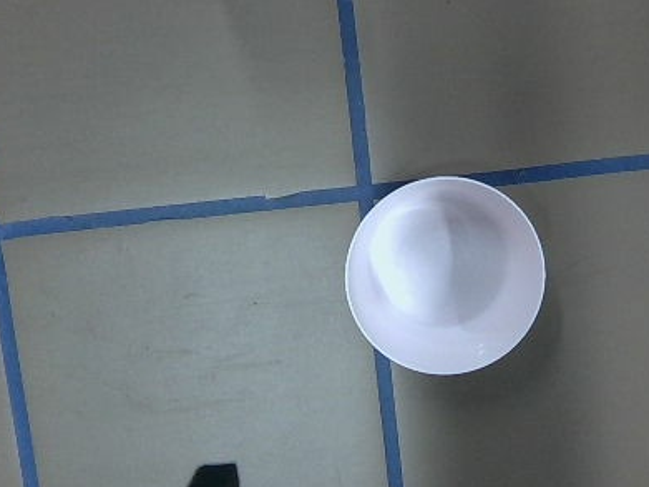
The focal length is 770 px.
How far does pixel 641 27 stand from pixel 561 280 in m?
0.170

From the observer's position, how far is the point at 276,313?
514mm

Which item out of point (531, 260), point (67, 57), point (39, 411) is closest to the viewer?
point (531, 260)

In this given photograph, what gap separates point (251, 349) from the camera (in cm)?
51.9

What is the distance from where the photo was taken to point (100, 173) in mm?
508

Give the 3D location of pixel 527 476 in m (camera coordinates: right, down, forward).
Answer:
(0.137, 0.157, 0.518)

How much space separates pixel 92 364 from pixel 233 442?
0.346 ft

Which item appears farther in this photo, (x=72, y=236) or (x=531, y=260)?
(x=72, y=236)

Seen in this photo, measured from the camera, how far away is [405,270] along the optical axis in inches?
19.66

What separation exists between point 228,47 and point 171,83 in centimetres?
4.3

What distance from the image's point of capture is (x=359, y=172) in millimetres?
494

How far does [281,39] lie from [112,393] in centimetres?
25.6

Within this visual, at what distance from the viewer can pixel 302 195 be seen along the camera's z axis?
0.500 meters

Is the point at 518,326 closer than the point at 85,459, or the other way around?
the point at 518,326

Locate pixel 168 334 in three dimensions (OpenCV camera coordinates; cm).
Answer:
(-10.1, 5.9, 52.2)

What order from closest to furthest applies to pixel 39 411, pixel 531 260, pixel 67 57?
1. pixel 531 260
2. pixel 67 57
3. pixel 39 411

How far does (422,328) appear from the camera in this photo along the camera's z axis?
0.500 m

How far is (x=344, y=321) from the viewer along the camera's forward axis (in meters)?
0.511

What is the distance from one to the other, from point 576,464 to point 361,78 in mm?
295

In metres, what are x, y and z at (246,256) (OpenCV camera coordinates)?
(-0.050, 0.008, 0.509)

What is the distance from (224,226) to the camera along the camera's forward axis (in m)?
0.507

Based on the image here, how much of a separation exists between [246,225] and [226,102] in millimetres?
79

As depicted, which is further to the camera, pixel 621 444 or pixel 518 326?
pixel 621 444
